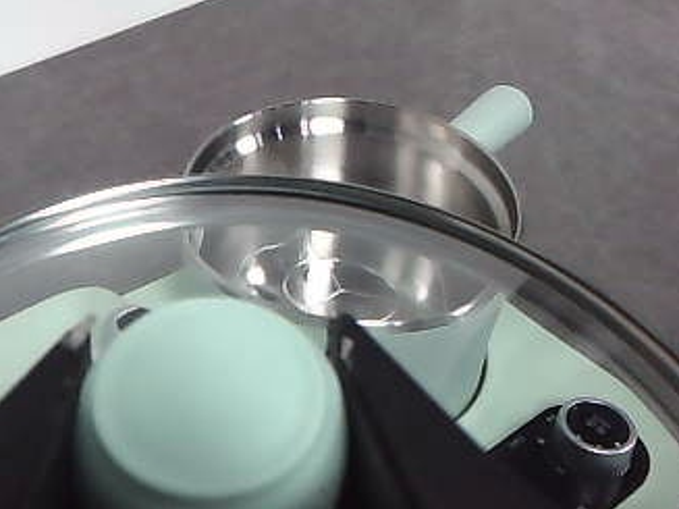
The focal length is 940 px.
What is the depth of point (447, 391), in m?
0.391
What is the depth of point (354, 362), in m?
0.106
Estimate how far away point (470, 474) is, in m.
0.083
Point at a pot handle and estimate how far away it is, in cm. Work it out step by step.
Position in the image: (497, 115)
Edges: (477, 98), (515, 136)
Apparent size = sqrt((515 - 477)^2 + (136 - 98)^2) = 54 px
Physical size: about 2.9 cm
Depth = focal length * physical size / apparent size = 940 * 2.9 / 54 = 50.5 cm
